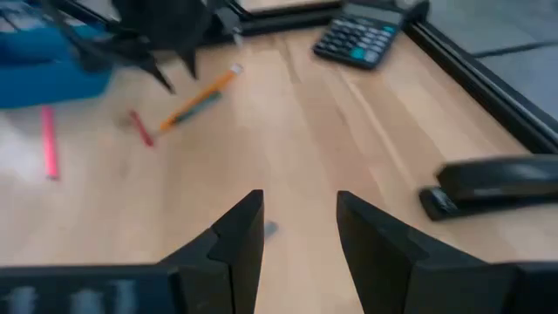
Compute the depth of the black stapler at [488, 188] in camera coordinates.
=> 24.9cm
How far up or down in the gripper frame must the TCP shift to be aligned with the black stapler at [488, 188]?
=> 6.0cm down
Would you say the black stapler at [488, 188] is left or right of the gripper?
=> right
